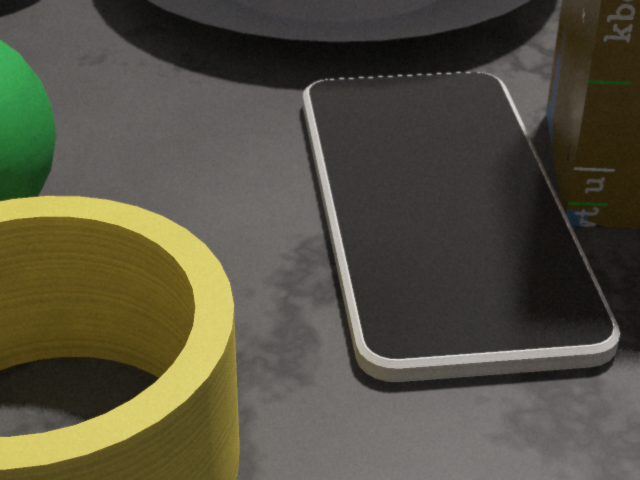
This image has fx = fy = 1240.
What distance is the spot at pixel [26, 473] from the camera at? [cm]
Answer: 24.8 cm or so.
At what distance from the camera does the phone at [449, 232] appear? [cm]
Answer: Approximately 37.6 cm.
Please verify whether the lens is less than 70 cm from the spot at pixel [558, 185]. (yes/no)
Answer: Yes
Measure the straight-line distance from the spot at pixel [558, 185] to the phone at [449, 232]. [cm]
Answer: That's roughly 5.3 cm.
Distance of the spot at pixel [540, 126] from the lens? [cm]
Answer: Around 44.0 cm.
